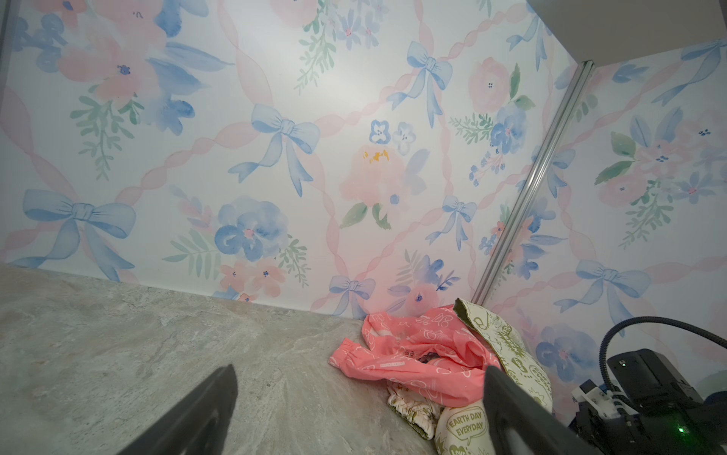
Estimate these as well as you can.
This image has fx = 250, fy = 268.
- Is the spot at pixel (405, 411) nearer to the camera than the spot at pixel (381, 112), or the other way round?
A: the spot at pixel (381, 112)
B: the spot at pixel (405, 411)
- B
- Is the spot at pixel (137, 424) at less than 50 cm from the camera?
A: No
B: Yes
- B
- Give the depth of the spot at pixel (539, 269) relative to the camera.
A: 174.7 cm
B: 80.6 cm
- B
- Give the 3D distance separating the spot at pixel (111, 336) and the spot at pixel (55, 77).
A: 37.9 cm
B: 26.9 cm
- A
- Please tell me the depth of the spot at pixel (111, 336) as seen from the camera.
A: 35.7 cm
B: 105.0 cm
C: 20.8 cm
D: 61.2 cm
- A
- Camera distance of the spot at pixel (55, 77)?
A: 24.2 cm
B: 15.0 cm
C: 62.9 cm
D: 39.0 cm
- D
